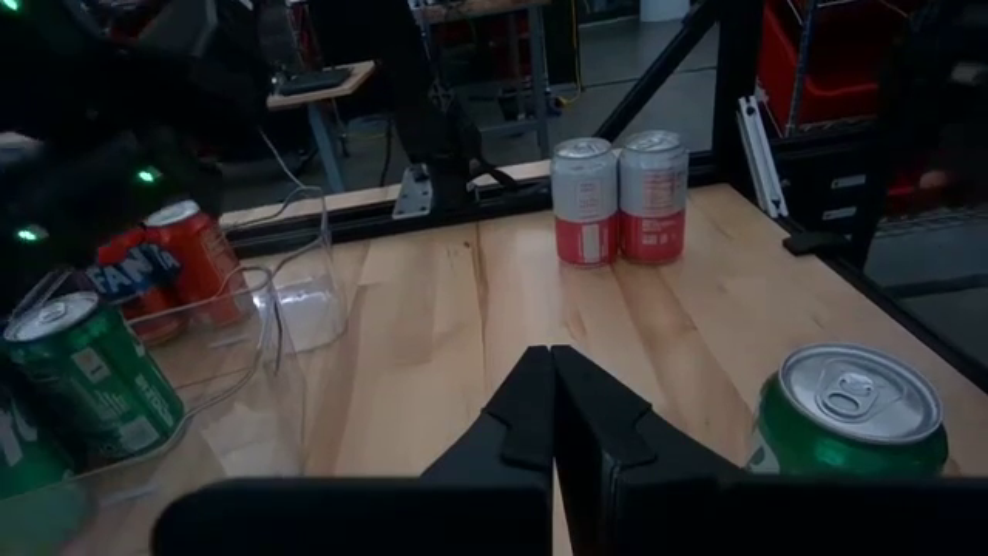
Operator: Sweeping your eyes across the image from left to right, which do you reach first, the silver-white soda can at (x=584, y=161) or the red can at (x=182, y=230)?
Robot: The red can.
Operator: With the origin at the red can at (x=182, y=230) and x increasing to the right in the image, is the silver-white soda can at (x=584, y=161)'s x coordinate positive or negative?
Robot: Positive.
